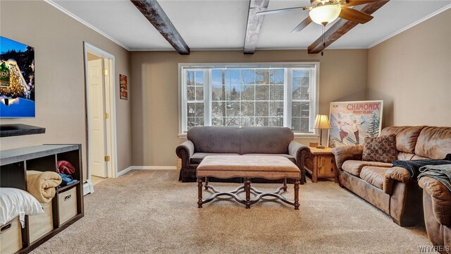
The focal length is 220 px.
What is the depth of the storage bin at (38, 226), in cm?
195.0
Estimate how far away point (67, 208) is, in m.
2.250
